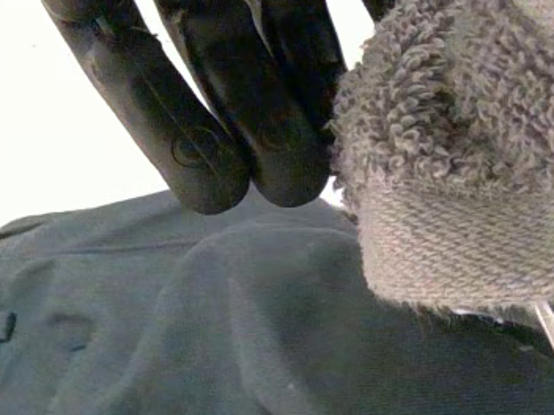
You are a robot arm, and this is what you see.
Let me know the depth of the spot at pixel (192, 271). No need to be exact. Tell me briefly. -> The spot at pixel (192, 271) is at a depth of 21 centimetres.
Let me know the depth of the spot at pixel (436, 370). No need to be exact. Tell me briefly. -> The spot at pixel (436, 370) is at a depth of 13 centimetres.
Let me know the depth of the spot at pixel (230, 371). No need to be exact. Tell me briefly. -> The spot at pixel (230, 371) is at a depth of 19 centimetres.
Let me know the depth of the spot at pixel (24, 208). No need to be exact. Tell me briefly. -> The spot at pixel (24, 208) is at a depth of 59 centimetres.
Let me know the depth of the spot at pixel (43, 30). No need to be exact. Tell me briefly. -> The spot at pixel (43, 30) is at a depth of 57 centimetres.
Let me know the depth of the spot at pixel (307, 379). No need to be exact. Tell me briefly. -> The spot at pixel (307, 379) is at a depth of 15 centimetres.
